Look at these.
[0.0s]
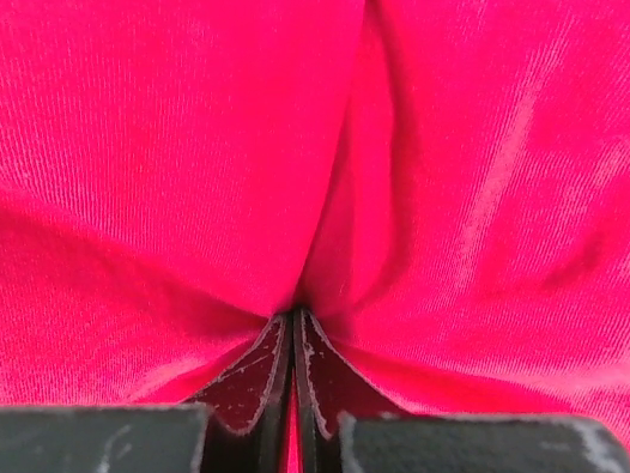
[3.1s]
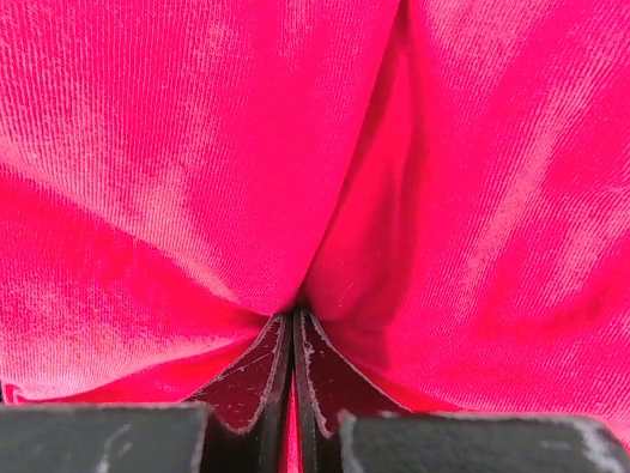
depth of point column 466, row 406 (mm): 128
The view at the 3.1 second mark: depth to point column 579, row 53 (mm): 83
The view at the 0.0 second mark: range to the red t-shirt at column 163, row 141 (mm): 98
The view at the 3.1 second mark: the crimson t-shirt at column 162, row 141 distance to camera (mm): 96
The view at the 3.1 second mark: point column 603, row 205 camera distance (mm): 95
